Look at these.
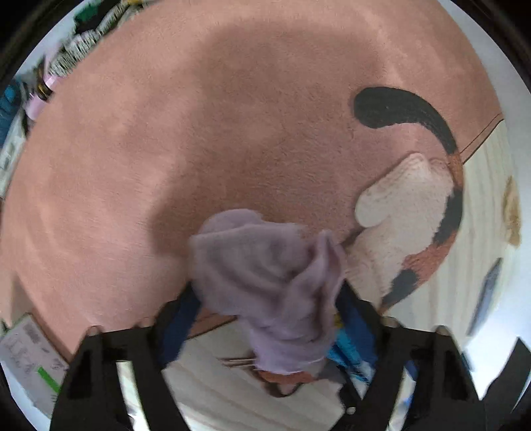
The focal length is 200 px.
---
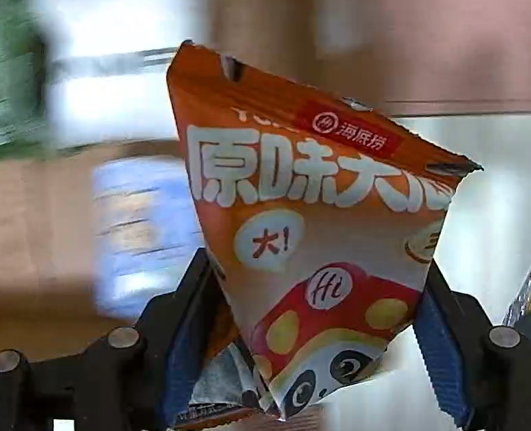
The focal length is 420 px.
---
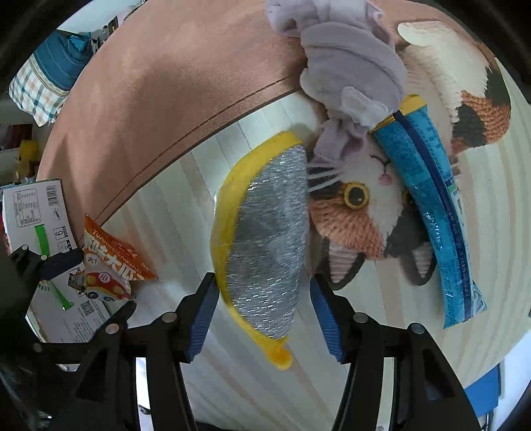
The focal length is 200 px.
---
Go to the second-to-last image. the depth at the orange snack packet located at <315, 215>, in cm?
8.5cm
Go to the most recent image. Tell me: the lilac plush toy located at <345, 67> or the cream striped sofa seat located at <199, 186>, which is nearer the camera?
the lilac plush toy
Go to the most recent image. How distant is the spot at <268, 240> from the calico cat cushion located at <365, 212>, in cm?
5.5cm
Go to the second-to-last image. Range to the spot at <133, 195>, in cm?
23.2cm
